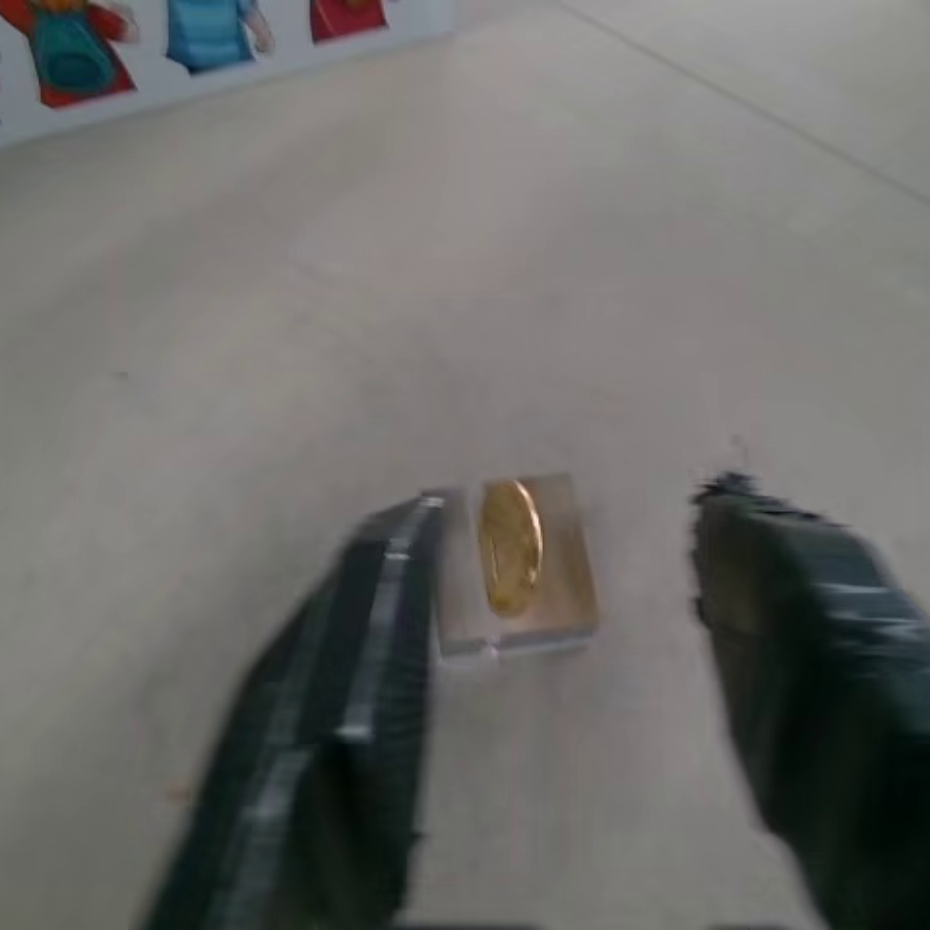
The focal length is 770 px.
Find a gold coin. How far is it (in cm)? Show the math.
Location: (510, 531)
Edges: (510, 481), (510, 615)
Span in the image = 615 - 481 = 134 px
Physical span: about 2.7 cm
Depth = focal length * physical span / span in the image = 770 * 2.7 / 134 = 15.5 cm
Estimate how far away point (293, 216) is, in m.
0.212
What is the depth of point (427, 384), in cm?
18.6
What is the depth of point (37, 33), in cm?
18.7
